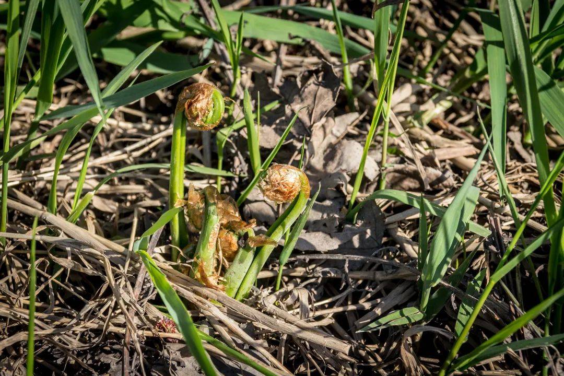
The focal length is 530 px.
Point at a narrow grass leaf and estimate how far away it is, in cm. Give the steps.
Location: (128, 92)
Endpoints: (44, 119), (210, 65)
Size in pixels = √((210 - 44)² + (119 - 65)²) = 175 px
True size ≈ 8.4 cm
Distance = focal length · true size / size in pixels = 530 · 8.4 / 175 = 25.4 cm
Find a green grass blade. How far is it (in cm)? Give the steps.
Location: (98, 128)
Endpoints: (47, 206), (159, 42)
Size in pixels = √((159 - 47)² + (206 - 42)²) = 199 px
True size ≈ 10.4 cm
Distance = focal length · true size / size in pixels = 530 · 10.4 / 199 = 27.7 cm
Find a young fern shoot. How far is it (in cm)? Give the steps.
Location: (197, 118)
Endpoints: (172, 259), (201, 83)
Size in pixels = √((201 - 172)² + (259 - 83)²) = 178 px
True size ≈ 8.6 cm
Distance = focal length · true size / size in pixels = 530 · 8.6 / 178 = 25.6 cm
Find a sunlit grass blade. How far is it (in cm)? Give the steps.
Location: (511, 200)
Endpoints: (479, 111), (541, 298)
Size in pixels = √((541 - 479)² + (298 - 111)²) = 197 px
True size ≈ 9.8 cm
Distance = focal length · true size / size in pixels = 530 · 9.8 / 197 = 26.4 cm
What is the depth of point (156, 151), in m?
0.37
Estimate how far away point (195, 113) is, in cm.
25.2
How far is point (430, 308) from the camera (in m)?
0.28
